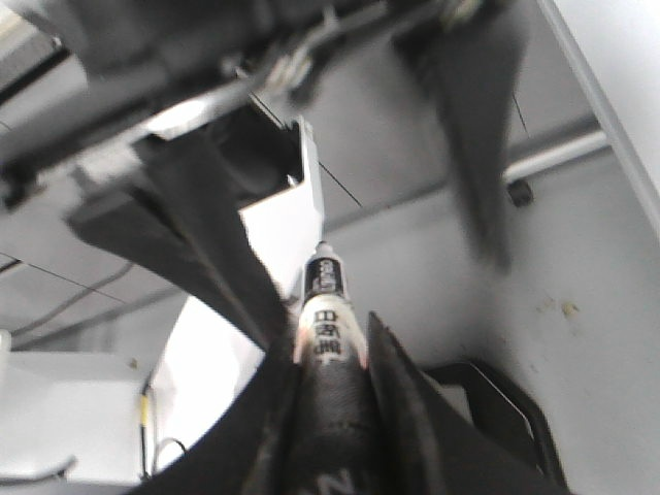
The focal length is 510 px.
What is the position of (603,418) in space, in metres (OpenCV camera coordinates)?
(0.506, 0.333, 0.935)

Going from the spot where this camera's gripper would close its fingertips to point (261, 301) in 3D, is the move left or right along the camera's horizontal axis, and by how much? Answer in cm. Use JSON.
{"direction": "left", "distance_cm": 2.3}

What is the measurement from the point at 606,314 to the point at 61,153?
1.098 meters

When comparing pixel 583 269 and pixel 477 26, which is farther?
pixel 583 269

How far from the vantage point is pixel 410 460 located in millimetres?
70

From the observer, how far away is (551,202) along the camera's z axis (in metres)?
1.184

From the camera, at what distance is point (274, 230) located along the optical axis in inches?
19.59

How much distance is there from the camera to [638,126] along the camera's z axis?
399 mm

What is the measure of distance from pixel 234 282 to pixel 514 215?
1174 millimetres

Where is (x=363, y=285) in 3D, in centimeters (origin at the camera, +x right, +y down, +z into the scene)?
(9.8, 13.1, 134.4)

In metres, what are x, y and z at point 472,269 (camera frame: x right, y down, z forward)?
(0.347, 0.081, 1.209)

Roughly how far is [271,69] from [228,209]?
4.3cm

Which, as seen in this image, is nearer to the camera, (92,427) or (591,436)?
(92,427)

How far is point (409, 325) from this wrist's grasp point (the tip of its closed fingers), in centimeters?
114.4

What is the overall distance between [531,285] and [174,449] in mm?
854

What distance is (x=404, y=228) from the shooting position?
1.355 m

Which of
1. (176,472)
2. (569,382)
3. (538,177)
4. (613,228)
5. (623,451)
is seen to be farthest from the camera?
(538,177)

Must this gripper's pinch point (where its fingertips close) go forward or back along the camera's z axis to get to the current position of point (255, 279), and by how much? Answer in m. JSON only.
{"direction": "forward", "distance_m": 0.034}

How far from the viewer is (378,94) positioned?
0.949m

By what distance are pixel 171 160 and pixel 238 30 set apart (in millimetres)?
38

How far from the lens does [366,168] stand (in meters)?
1.168

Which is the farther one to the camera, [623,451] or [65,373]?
[623,451]

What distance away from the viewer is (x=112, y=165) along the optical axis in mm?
127

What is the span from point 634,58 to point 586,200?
2.694 feet

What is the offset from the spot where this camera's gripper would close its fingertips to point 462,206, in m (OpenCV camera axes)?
(0.033, -0.040, 0.018)

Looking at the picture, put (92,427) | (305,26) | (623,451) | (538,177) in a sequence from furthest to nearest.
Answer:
(538,177), (623,451), (92,427), (305,26)

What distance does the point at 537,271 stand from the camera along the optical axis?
1.127m
